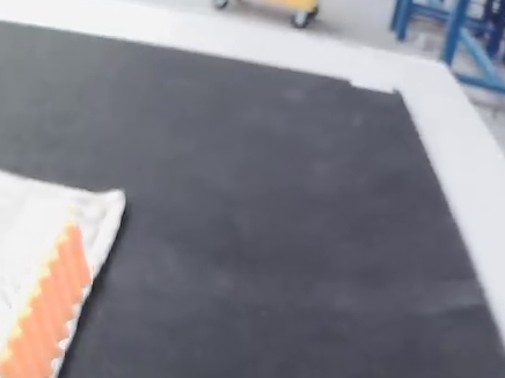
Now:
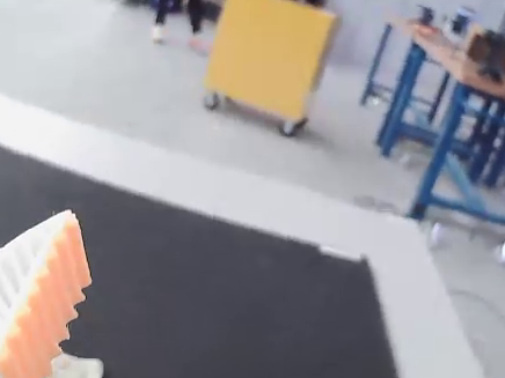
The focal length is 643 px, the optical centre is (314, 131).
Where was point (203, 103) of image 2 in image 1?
[212, 4]
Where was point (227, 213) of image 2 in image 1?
[250, 58]
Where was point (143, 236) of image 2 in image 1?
[163, 82]
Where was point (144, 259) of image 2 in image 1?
[167, 102]
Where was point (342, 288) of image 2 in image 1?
[378, 115]
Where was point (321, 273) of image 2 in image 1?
[355, 103]
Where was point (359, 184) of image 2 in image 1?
hidden
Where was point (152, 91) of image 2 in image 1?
out of view
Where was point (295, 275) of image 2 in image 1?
[328, 106]
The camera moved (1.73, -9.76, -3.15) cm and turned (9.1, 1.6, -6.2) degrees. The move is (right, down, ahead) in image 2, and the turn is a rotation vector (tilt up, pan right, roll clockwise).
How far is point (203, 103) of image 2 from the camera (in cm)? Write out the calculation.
In image 1: (212, 4)
Lens distortion: small
With the camera's turn undone = (212, 4) rotated by (-9.1, -1.6, 6.2) degrees = (204, 96)
Shift in y = 96 - 103 = -7 px, too small to triangulate
Estimated depth: about 445.2 cm
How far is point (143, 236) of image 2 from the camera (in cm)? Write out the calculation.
In image 1: (163, 82)
Lens distortion: too large to triangulate
Estimated depth: about 81.5 cm
